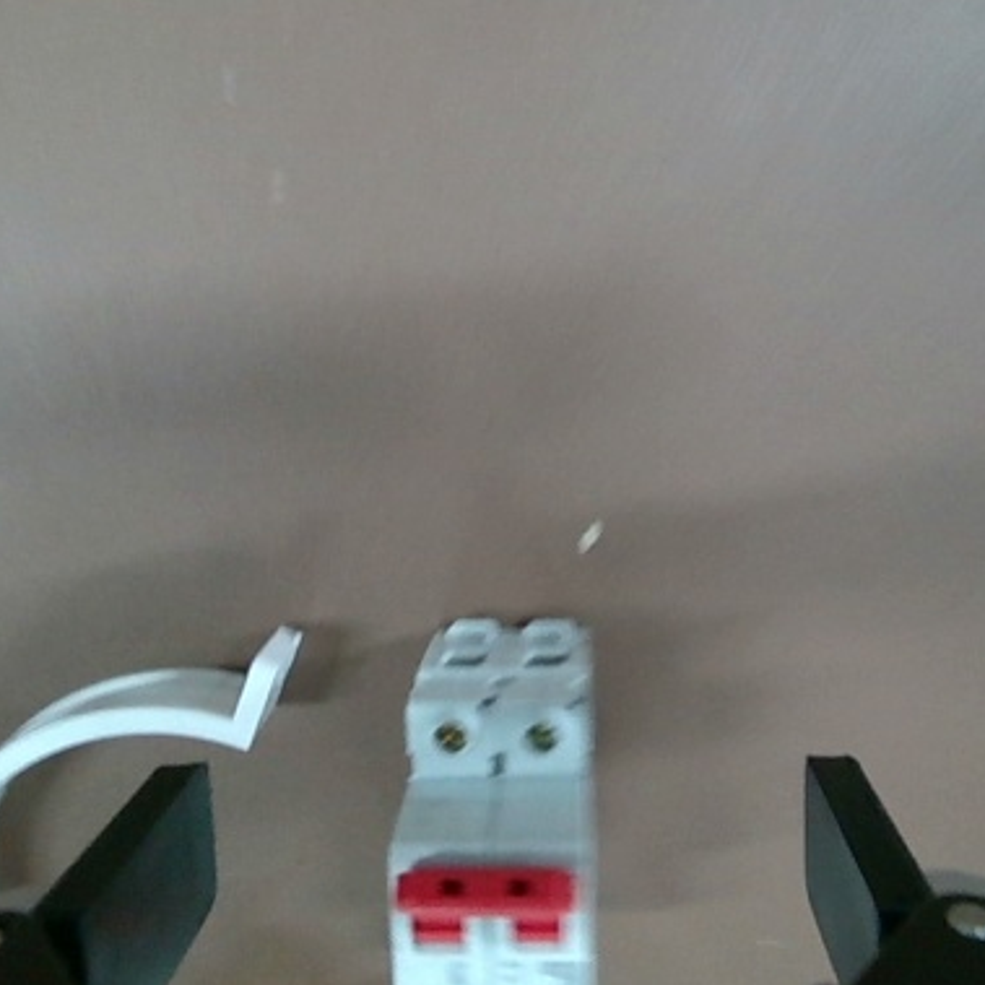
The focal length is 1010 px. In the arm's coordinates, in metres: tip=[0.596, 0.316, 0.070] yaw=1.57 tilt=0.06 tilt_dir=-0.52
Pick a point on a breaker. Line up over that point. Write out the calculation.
Breaker: pixel (497, 825)
Going straight down, the gripper lands at: (524, 685)
Error right in the image: about -0.004 m
Error up in the image: about -0.018 m
Image right, in the arm's axes = (cos(yaw), sin(yaw)) = (cos(1.57), sin(1.57)) = (0.001, 1.000)
Image up, in the arm's axes = (-sin(yaw), cos(yaw)) = (-1.000, 0.001)
Move = error right * image right + error up * image up = -0.004 * (0.001, 1.000) + (-0.018) * (-1.000, 0.001) = (0.018, -0.004) m
Target = tip + move = (0.596, 0.316) + (0.018, -0.004) = (0.614, 0.312) m
Distance to move = sqrt(0.018^2 + (-0.004)^2) = 0.018 m
Lined up to begin with (within 0.02 m)? 0.018 < 0.02, so yes
